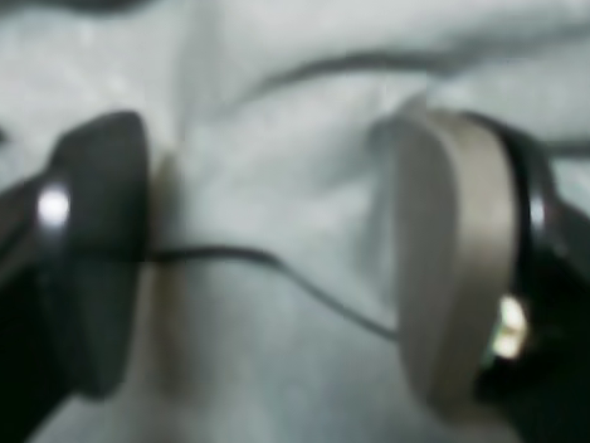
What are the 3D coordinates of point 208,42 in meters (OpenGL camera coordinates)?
(-0.016, 0.032, -0.121)

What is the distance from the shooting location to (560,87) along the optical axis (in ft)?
0.359

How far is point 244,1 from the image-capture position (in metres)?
0.117

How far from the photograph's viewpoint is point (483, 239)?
79mm

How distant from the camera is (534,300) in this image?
81mm

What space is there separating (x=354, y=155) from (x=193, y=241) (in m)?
0.032

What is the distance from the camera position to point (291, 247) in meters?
0.118

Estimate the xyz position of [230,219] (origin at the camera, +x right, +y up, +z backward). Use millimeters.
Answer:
(-11, 0, -119)

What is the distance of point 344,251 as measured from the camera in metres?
0.116

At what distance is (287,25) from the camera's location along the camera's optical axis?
0.115m

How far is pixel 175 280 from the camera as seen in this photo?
0.415ft

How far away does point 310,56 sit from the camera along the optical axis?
0.114m

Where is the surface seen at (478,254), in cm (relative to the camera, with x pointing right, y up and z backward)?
(2.1, -0.4, -7.9)
